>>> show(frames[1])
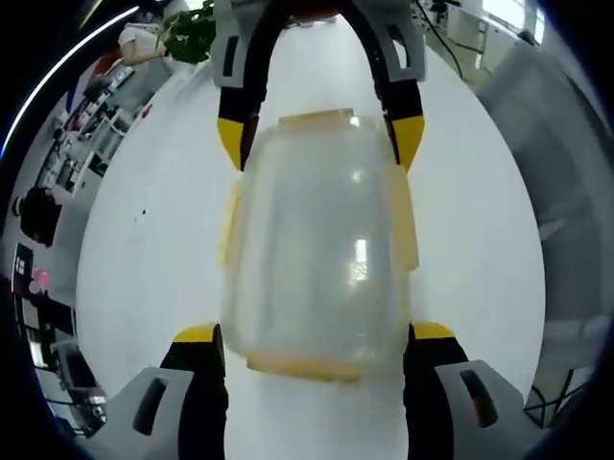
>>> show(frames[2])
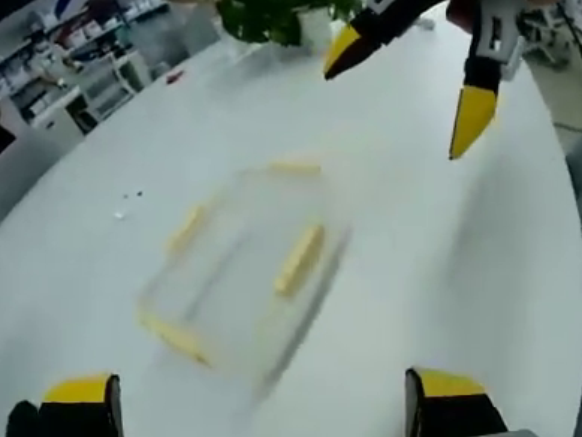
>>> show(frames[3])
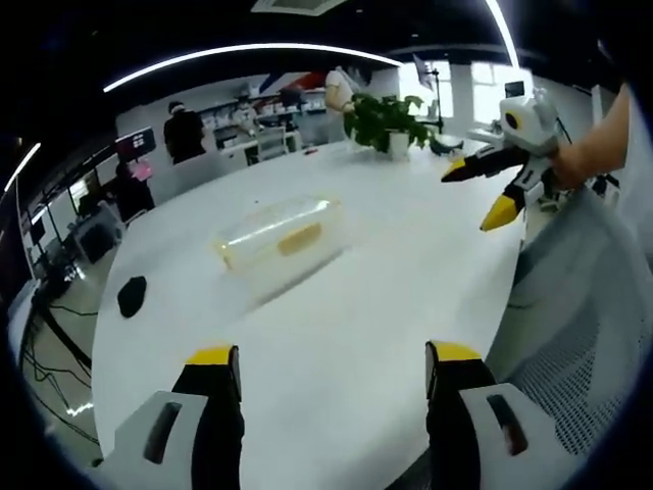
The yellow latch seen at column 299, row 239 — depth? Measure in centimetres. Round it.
26
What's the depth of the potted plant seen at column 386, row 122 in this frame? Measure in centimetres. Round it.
70
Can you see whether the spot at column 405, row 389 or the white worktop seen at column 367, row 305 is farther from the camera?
white worktop seen at column 367, row 305
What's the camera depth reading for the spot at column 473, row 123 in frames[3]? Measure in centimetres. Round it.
377
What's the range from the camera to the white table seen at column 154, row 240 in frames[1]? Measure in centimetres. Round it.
24
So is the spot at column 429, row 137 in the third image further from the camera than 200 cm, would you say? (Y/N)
N
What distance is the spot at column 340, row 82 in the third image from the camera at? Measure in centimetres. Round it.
138
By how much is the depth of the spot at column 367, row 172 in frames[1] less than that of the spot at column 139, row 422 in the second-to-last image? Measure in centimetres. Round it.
5
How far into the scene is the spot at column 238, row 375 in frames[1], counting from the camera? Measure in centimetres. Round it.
16
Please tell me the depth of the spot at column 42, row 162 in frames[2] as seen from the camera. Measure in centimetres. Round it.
78
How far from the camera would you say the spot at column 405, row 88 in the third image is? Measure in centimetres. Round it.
433
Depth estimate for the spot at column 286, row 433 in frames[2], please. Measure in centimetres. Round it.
19
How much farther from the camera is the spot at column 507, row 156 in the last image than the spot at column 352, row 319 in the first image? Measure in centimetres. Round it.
9
